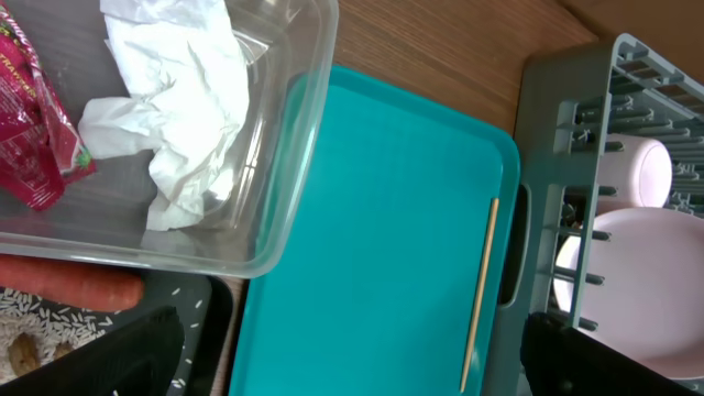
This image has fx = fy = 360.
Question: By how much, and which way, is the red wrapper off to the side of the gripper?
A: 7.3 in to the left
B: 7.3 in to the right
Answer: A: 7.3 in to the left

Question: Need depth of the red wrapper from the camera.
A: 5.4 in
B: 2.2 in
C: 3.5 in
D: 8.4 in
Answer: D: 8.4 in

